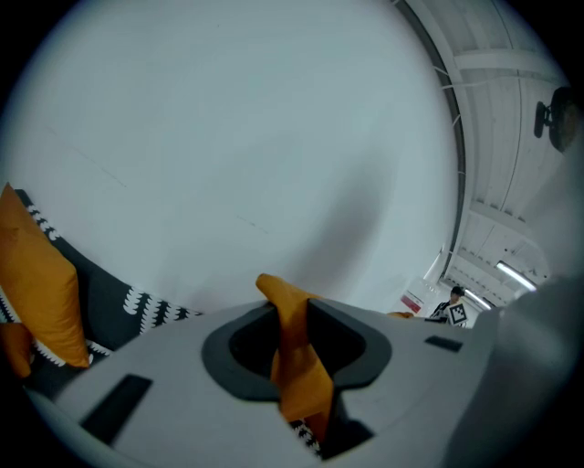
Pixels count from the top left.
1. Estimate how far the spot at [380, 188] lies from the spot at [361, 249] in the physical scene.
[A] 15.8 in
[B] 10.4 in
B
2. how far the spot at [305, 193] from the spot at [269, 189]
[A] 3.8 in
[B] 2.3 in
A
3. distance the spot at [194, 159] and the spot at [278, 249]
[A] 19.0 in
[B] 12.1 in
B
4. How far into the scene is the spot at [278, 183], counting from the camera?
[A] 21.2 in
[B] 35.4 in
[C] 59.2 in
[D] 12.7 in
D
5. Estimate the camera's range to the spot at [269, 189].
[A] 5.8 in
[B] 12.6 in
B
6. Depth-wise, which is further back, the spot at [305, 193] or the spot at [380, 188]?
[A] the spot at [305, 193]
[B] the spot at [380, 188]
B
